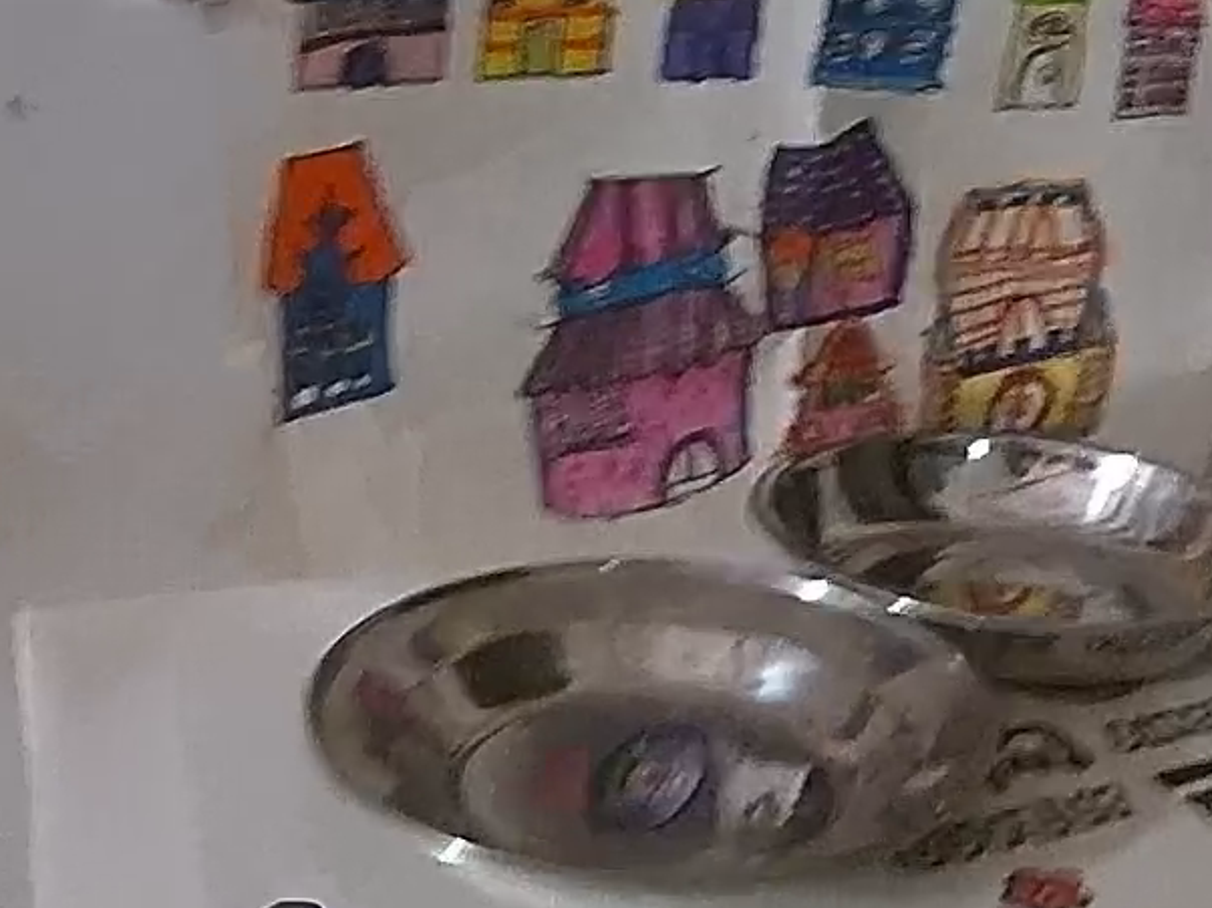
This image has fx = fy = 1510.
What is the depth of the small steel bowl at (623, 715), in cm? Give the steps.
Real size ≈ 15.4 cm
Opposite edges: (311, 690), (985, 751)
Size in the image = √((985 − 311)² + (751 − 690)²) = 677 px
Depth = focal length × real size / size in the image = 1510 × 15.4 / 677 = 34.3 cm
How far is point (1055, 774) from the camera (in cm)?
36.7
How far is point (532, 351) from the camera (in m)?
0.458
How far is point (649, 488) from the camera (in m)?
0.494
